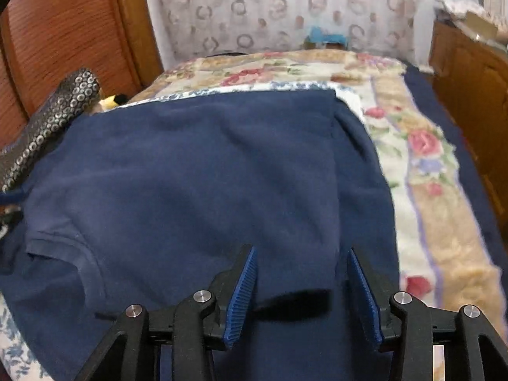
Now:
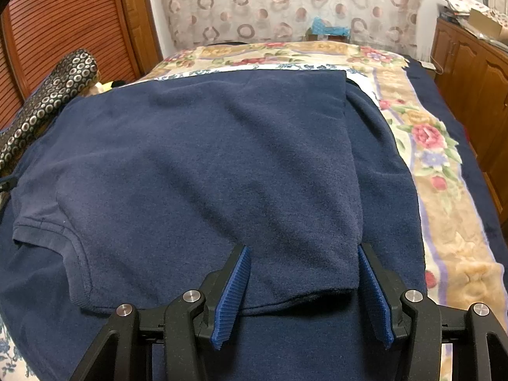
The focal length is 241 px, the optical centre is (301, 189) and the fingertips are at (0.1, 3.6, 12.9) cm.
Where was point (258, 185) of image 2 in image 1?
[250, 202]
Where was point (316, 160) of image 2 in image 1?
[302, 178]
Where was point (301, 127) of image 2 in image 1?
[290, 147]
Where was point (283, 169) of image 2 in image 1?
[272, 187]
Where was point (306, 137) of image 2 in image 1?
[293, 157]
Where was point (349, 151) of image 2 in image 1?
[332, 169]
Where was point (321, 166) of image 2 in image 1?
[306, 183]
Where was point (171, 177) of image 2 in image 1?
[174, 195]
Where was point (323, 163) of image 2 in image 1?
[308, 180]
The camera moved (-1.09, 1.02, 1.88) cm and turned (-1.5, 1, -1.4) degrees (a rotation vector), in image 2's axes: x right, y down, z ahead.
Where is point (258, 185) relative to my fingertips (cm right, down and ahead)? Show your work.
In image 1: (250, 202)
Lens distortion: too large to triangulate
Estimated depth ≈ 13.4 cm
Right of the camera = (x - centre x) · depth / focal length = (258 - 301) · 13.4 / 241 = -2.4 cm
Down from the camera = (y - centre y) · depth / focal length = (185 - 189) · 13.4 / 241 = -0.2 cm
Offset = (right, down, depth) - fingertips = (-2.4, -0.2, 13.4) - (0.1, 3.6, 12.9) = (-2.5, -3.8, 0.5) cm
Would closing now pinch that exact spot? no
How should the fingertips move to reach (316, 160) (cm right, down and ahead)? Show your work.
In image 1: (302, 178)
Lens distortion: small
With the camera's turn undone = (302, 178) rotated by (1.5, -1, 1.4) degrees = (298, 172)
Shift in x = 298 - 316 = -18 px
Pixels from centre = 298 - 301 = -3 px
Depth = (focal length · move right - pixels from centre · move ahead) / shift = (241 · (-1.09) - (-3) · 1.88) / (-18) = (-262.69 - (-5.64)) / (-18) = -257.05 / (-18) = 14.3 cm
Right of the camera = (x - centre x) · depth / focal length = (316 - 301) · 14.3 / 241 = 0.9 cm
Down from the camera = (y - centre y) · depth / focal length = (160 - 189) · 14.3 / 241 = -1.7 cm
Offset = (right, down, depth) - fingertips = (0.9, -1.7, 14.3) - (0.1, 3.6, 12.9) = (0.8, -5.3, 1.4) cm
Would closing now pinch that exact spot? no
